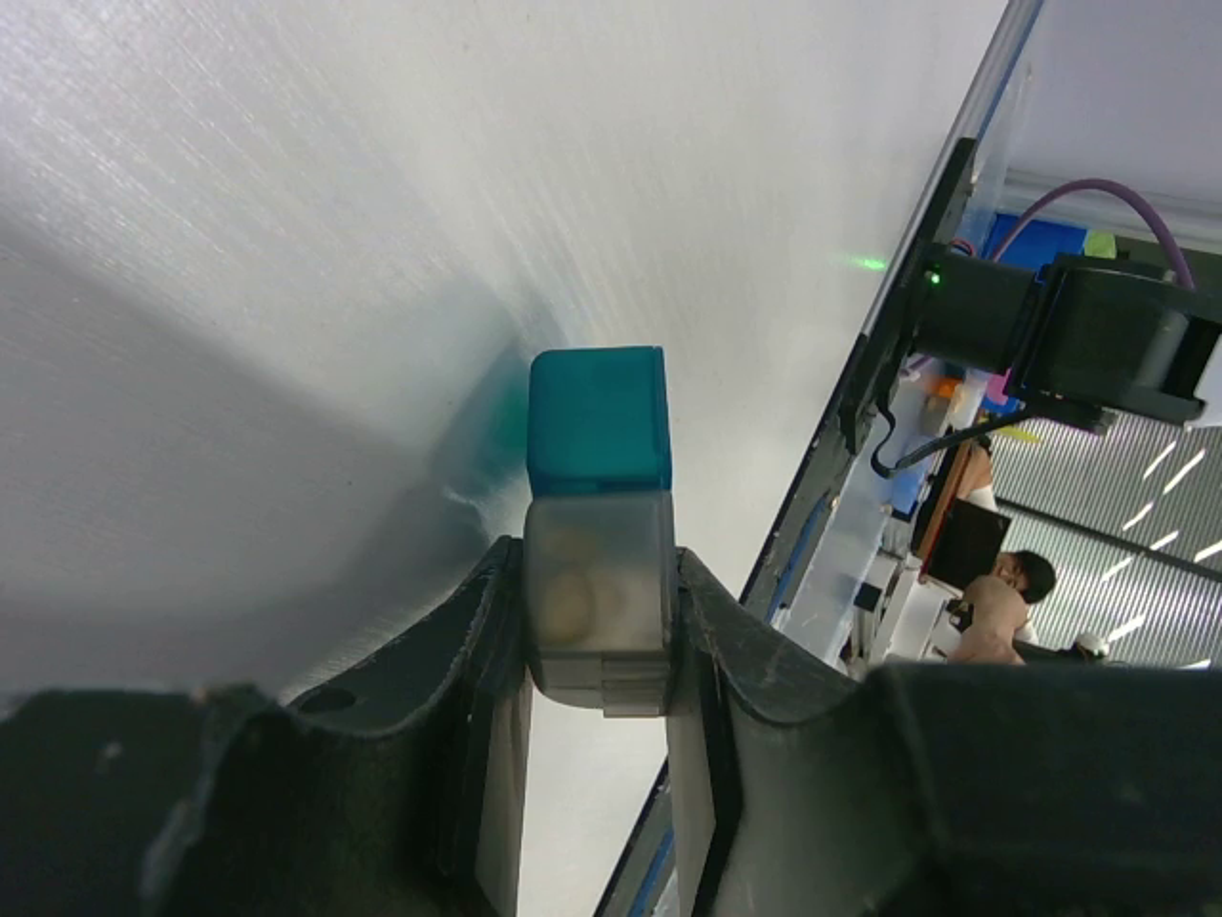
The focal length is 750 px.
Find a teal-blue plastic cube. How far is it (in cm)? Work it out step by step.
Position in the image: (600, 428)
Endpoints: (594, 350), (600, 492)
Apparent size = √((600 - 594)² + (492 - 350)²) = 142 px
Actual size ≈ 2.4 cm
Distance = focal length × actual size / apparent size = 750 × 2.4 / 142 = 12.7 cm
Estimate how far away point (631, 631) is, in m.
0.11
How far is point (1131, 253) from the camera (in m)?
0.71
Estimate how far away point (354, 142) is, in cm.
9.0
